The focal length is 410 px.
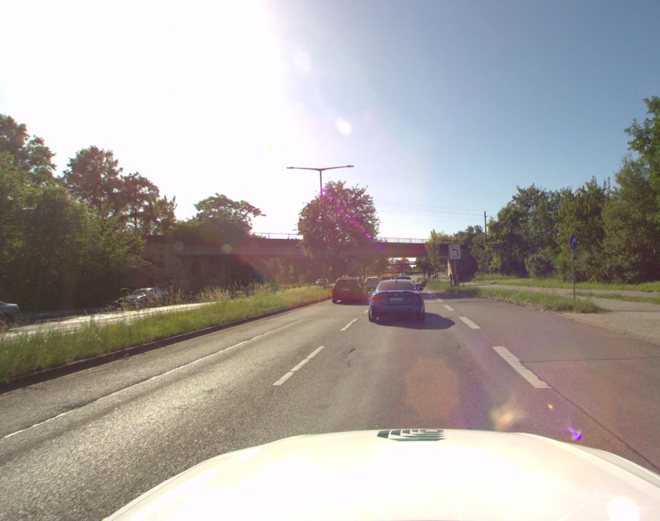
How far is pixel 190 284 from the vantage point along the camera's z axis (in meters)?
48.3

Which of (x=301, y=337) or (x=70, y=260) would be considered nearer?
(x=301, y=337)

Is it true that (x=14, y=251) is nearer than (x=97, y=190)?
Yes

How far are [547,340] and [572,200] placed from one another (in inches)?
963

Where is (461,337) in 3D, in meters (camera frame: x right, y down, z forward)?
(3.24, 1.87, 9.45)

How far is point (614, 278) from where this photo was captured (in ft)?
73.9

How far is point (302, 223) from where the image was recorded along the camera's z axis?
42.5m

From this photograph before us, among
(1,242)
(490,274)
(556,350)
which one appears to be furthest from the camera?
(490,274)

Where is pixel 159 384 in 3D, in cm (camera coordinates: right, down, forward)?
(-244, 184, 656)

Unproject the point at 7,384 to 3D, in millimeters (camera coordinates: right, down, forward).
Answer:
(-4464, 1763, 6695)

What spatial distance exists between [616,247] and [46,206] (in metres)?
37.7

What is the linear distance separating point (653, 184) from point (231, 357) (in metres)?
20.2

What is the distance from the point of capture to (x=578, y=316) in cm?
1216

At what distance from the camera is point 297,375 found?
6609 millimetres

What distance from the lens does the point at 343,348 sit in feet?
28.9

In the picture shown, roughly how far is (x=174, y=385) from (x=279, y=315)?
11071 mm

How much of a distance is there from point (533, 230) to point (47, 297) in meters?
55.5

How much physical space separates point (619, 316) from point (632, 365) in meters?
6.53

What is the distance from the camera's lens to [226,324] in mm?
13596

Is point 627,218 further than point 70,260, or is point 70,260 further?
point 70,260

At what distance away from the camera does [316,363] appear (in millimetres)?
7399

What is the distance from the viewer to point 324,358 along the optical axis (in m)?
7.80

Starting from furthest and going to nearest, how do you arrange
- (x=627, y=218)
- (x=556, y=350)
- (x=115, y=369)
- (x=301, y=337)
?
(x=627, y=218)
(x=301, y=337)
(x=115, y=369)
(x=556, y=350)
